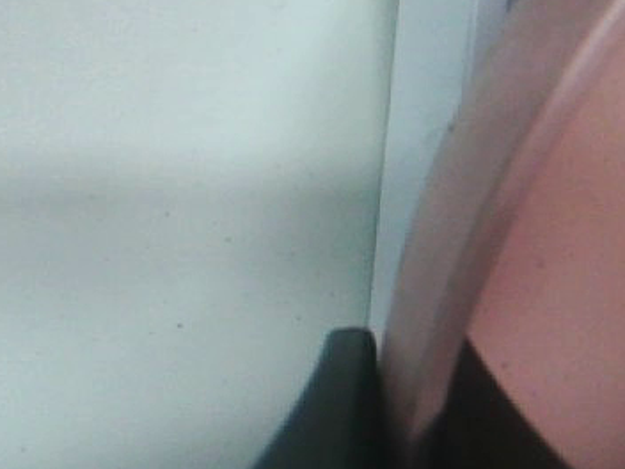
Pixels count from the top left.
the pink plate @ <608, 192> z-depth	12 cm
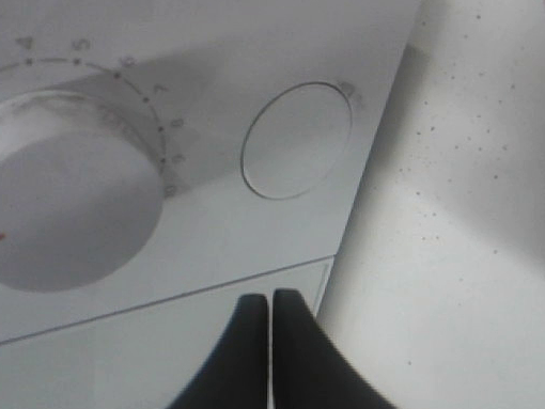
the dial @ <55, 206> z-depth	9 cm
